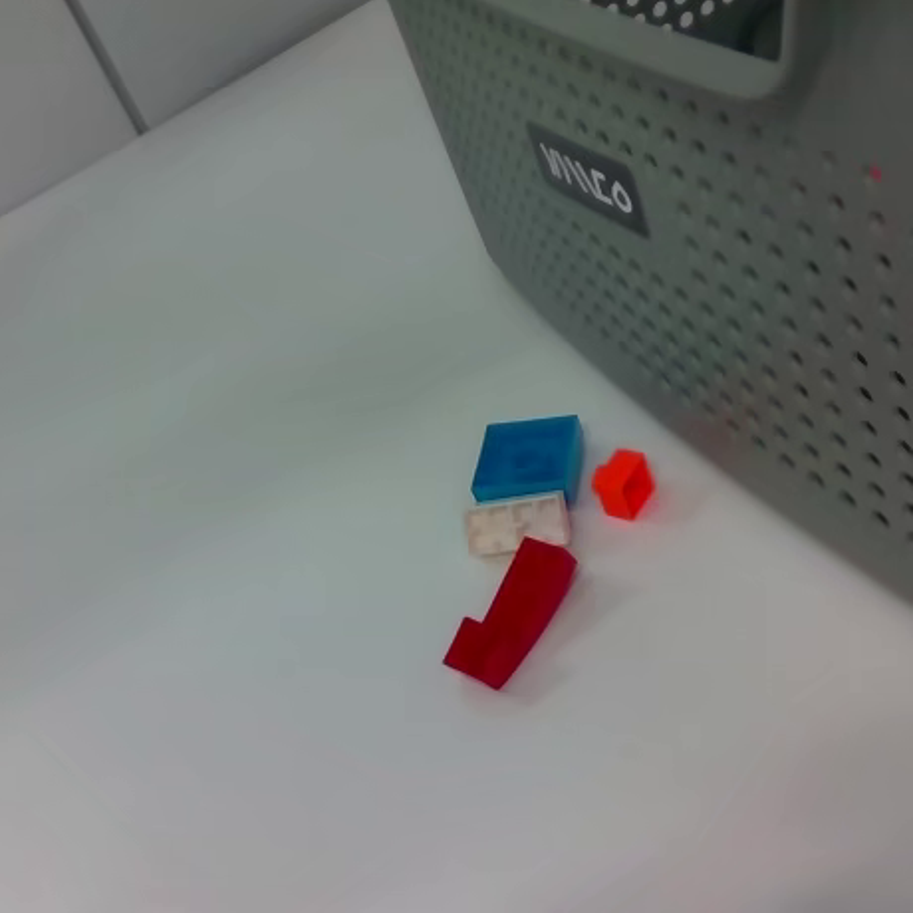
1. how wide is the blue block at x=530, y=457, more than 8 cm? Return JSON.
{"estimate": false}
